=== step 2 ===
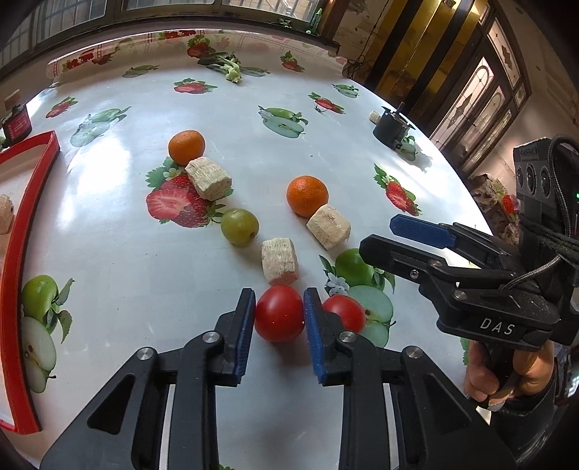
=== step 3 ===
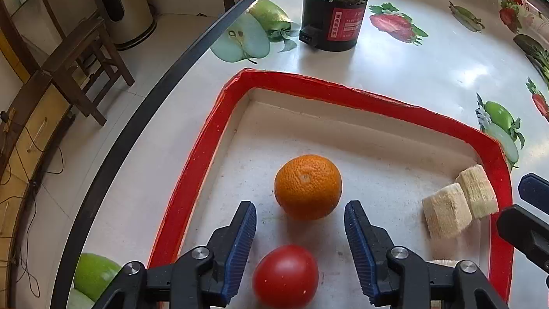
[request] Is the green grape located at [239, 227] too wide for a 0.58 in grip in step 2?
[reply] Yes
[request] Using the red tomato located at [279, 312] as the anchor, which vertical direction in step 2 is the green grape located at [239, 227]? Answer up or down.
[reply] Up
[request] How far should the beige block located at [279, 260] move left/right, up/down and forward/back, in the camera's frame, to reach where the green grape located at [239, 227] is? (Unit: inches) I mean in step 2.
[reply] 1.1 in left / 0.8 in up / 0.3 in forward
